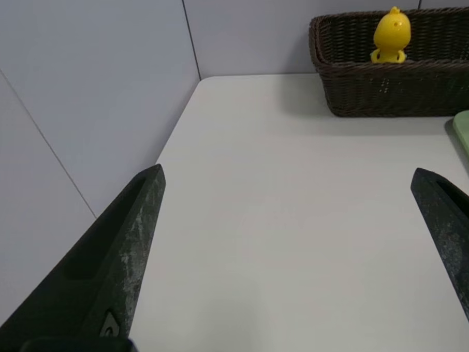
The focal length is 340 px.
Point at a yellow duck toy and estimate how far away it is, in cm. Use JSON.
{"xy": [392, 30], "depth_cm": 47.5}
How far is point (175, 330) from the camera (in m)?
0.299
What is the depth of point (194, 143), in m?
0.511
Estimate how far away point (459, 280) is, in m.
0.094
